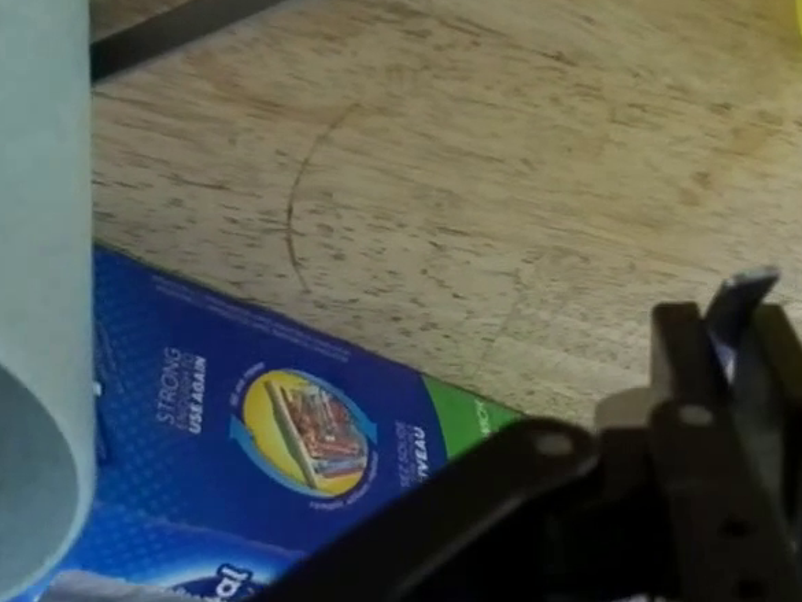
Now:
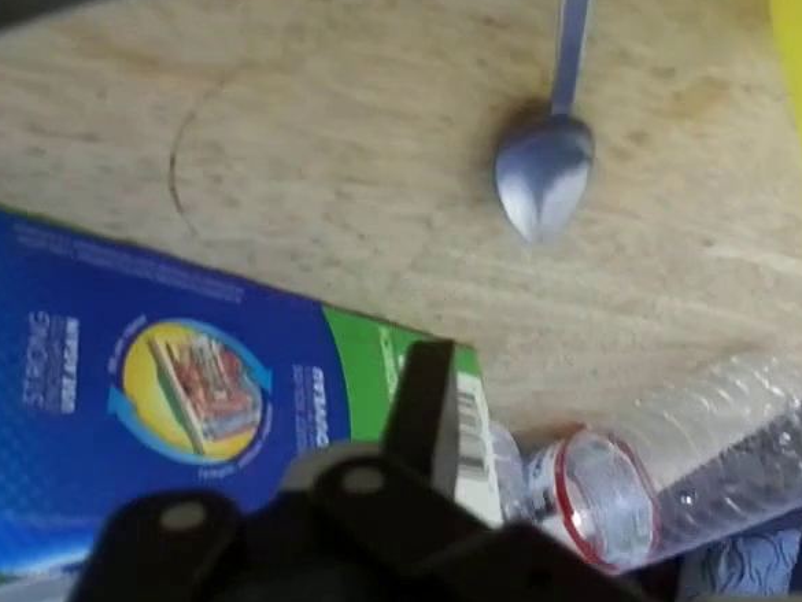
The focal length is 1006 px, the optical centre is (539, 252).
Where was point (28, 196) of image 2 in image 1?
[165, 251]
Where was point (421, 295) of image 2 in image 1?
[513, 364]
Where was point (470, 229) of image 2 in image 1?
[555, 286]
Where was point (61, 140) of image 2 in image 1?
[196, 189]
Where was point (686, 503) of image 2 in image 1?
out of view
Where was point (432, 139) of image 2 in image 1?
[516, 182]
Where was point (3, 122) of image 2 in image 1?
[150, 171]
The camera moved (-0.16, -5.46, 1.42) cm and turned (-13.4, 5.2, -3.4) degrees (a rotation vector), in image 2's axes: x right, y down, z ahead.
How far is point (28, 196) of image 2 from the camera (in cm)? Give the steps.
Same point in image 1: (165, 251)
Lens distortion: small
Corrected for the turn = (165, 251) rotated by (13.4, -5.2, 3.4) degrees = (51, -21)
Shift in y = -21 - 196 = -217 px
Pixels from centre = -21 - 252 = -273 px
Depth = (focal length · move down - pixels from centre · move ahead) / shift = (1006 · (-5.46) - (-273) · 1.42) / (-217) = (-5492.76 - (-387.66)) / (-217) = -5105.1 / (-217) = 23.5 cm
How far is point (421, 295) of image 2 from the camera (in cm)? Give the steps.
Same point in image 1: (513, 364)
Lens distortion: small
Corrected for the turn = (513, 364) rotated by (13.4, -5.2, 3.4) degrees = (421, 123)
Shift in y = 123 - 295 = -172 px
Pixels from centre = 123 - 252 = -129 px
Depth = (focal length · move down - pixels from centre · move ahead) / shift = (1006 · (-5.46) - (-129) · 1.42) / (-172) = (-5492.76 - (-183.18)) / (-172) = -5309.58 / (-172) = 30.9 cm
